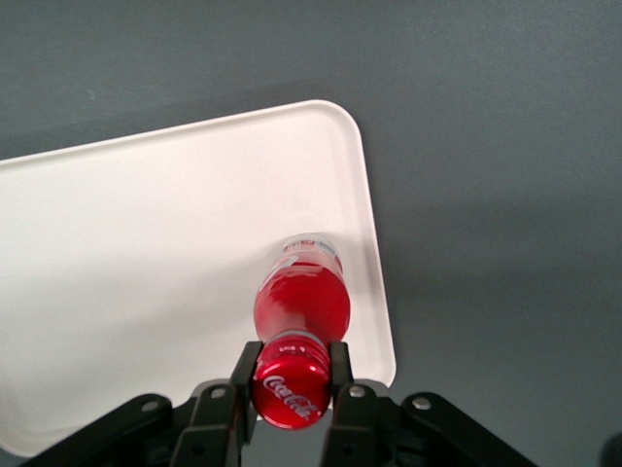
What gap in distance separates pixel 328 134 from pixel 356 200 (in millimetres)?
58

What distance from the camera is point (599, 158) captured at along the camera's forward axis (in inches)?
12.16

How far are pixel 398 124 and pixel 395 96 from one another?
2.1 cm

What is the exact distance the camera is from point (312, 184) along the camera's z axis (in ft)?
1.007

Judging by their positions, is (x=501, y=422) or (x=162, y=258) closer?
(x=162, y=258)

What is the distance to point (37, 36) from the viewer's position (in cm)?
28.1

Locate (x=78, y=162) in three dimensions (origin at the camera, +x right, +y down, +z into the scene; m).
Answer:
(-0.192, -0.057, 0.300)

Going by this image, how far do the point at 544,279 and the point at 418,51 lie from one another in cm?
22.5

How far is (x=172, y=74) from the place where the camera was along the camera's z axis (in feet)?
0.949

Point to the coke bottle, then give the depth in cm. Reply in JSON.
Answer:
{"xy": [300, 303], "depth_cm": 17.4}

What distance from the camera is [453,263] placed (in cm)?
32.7

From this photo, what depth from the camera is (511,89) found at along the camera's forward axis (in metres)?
0.296

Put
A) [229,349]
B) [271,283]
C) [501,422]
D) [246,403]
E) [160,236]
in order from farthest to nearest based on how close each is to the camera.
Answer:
[501,422] → [229,349] → [160,236] → [271,283] → [246,403]

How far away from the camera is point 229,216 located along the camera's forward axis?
31.2cm

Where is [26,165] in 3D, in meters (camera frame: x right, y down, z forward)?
(-0.234, -0.055, 0.300)

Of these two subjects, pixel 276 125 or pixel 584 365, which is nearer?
pixel 276 125

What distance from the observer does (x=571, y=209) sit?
31.8 centimetres

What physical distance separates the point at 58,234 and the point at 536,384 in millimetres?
453
